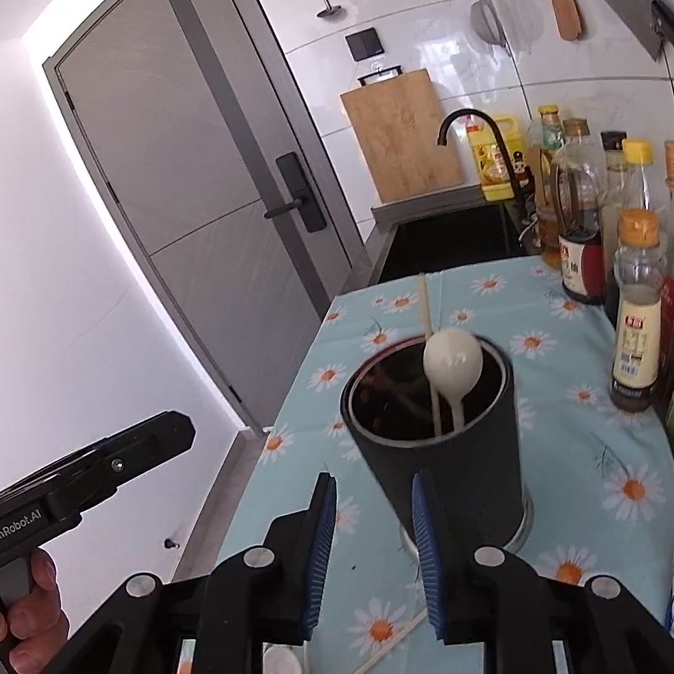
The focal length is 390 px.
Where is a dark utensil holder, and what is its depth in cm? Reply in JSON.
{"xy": [472, 464], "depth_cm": 20.9}
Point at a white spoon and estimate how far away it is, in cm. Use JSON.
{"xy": [455, 358], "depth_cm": 25.0}
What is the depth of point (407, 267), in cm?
99.1
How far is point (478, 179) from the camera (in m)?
0.976
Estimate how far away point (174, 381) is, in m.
1.607
